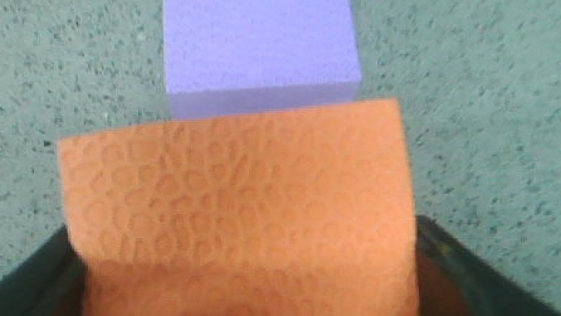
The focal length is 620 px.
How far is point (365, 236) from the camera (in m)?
0.103
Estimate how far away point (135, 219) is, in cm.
10.0
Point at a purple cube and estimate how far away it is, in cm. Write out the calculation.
Position in the image: (258, 13)
Edges: (164, 27), (350, 12)
Size in the image = √((350 − 164)² + (27 − 12)²) = 187 px
Actual size ≈ 6.0 cm
Distance from the camera = focal length × actual size ÷ size in the image = 620 × 6.0 ÷ 187 = 19.9 cm
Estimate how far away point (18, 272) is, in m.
0.093
